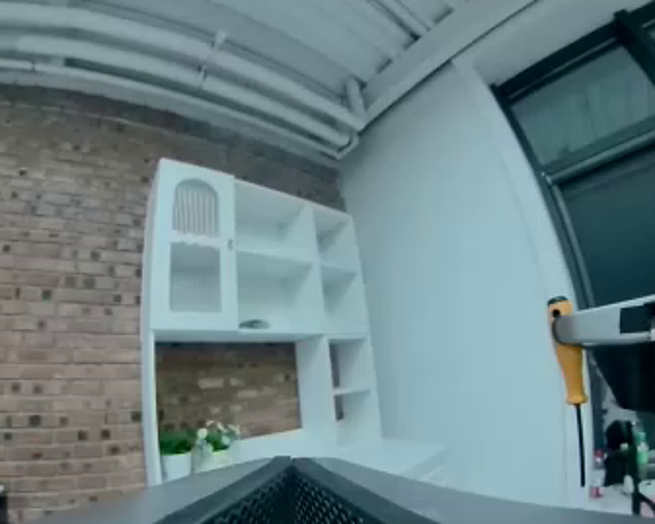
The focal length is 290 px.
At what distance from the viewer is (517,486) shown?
3.155ft

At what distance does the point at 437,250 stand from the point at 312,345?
0.820m

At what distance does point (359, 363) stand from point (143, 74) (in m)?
1.836

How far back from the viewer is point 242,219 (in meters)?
1.437

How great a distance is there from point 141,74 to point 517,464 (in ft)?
8.342

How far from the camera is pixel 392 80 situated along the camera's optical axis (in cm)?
180.3

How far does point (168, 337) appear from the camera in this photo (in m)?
0.952

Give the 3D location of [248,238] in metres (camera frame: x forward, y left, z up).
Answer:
(1.426, 0.385, 0.122)

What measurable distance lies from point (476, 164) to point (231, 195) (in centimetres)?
119.9

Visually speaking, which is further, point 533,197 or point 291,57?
point 291,57

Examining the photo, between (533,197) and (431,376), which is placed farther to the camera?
(431,376)

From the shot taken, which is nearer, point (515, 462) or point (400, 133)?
point (515, 462)

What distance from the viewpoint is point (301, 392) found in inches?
50.44

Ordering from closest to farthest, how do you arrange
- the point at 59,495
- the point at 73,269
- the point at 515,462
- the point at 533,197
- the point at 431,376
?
the point at 59,495
the point at 73,269
the point at 515,462
the point at 533,197
the point at 431,376

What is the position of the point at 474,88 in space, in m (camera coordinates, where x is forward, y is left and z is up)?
(1.491, -0.810, 0.959)

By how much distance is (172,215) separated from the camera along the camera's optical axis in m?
0.949

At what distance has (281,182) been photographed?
6.015ft

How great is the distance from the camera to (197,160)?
1479 mm

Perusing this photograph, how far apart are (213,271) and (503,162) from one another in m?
1.402

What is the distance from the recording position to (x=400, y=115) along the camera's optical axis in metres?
1.872

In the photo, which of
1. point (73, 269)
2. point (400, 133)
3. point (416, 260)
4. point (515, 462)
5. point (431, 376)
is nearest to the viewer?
point (73, 269)

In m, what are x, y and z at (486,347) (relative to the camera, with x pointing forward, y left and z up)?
(1.252, -0.735, -0.367)

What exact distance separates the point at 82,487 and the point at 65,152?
1.419m
